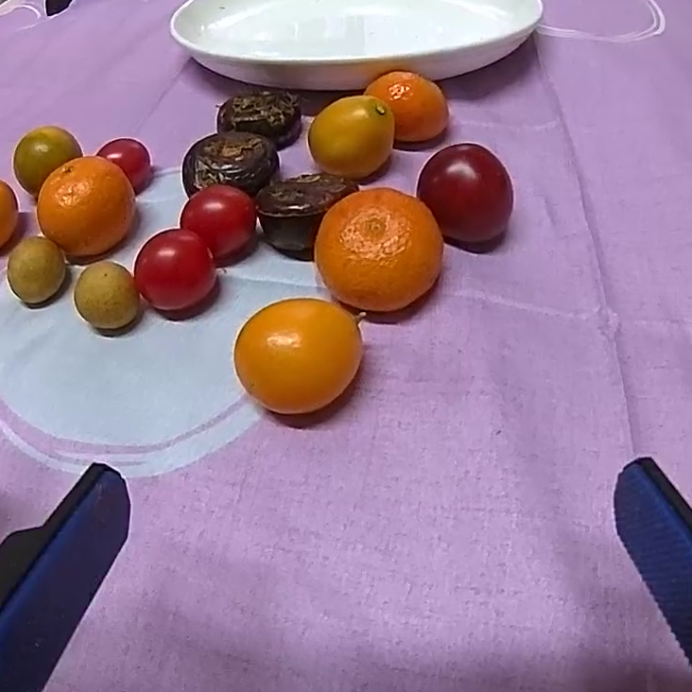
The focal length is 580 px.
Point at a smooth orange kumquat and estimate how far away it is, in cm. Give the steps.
Pixel: (297, 355)
Endpoints: (233, 356), (362, 356)
Apparent span = 362 - 233 = 129 px
True span ≈ 3.9 cm
Distance from the camera = focal length × true span / apparent span = 580 × 3.9 / 129 = 17.5 cm
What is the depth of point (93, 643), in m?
0.13
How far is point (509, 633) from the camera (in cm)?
13.0
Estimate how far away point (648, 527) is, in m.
0.09
